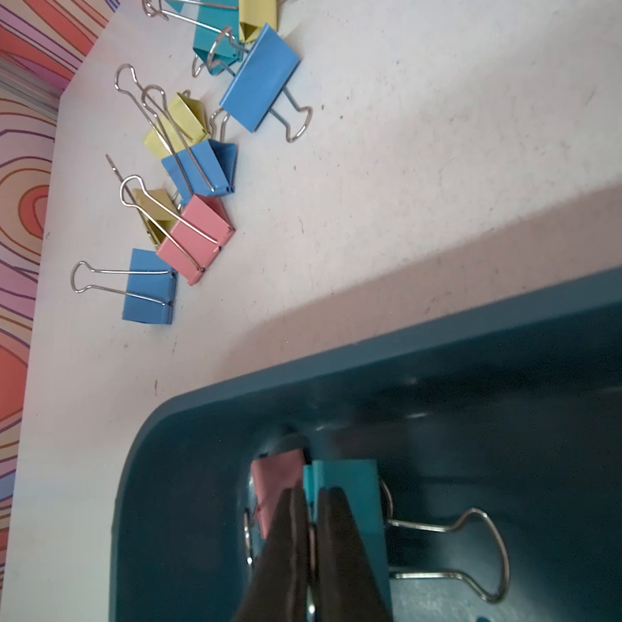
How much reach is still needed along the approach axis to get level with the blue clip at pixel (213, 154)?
185 mm
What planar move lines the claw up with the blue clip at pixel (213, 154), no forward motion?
71 mm to the left, 71 mm up
